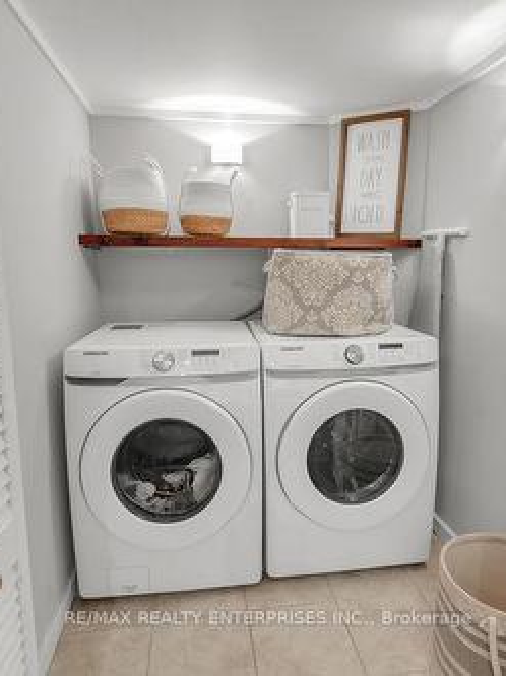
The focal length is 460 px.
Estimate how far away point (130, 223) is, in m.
1.781
